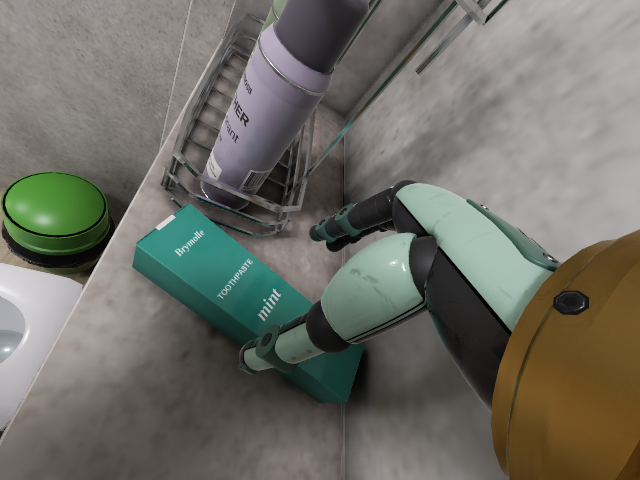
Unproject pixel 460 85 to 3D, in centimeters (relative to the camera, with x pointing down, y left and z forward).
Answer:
(-13.4, -12.1, 24.0)

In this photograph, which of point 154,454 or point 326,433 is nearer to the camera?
point 154,454

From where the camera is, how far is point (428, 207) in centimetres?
8.8

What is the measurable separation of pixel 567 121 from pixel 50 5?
0.955 m

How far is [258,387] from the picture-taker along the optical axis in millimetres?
197

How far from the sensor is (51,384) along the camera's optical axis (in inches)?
5.61

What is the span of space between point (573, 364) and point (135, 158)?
3.845ft

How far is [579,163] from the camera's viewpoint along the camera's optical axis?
144 mm

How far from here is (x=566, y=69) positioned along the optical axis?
0.546ft

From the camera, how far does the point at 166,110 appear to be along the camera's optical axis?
79.6cm

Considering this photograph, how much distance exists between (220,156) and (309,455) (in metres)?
0.221

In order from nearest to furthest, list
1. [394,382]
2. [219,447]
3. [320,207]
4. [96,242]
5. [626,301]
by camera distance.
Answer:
[626,301], [219,447], [394,382], [320,207], [96,242]

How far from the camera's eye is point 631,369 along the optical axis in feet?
0.096

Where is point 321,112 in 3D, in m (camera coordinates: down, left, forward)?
(-0.188, -0.002, 0.410)

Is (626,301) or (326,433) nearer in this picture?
(626,301)

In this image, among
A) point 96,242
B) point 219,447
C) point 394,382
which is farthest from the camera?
point 96,242

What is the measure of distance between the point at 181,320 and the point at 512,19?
333 mm

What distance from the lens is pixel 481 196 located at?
18.5 centimetres

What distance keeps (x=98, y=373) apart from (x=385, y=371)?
17.9cm

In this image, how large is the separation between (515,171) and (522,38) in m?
0.111

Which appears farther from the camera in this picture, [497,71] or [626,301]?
[497,71]

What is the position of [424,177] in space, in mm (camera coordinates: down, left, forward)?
(-54, -90, 239)

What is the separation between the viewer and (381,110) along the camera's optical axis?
346 millimetres
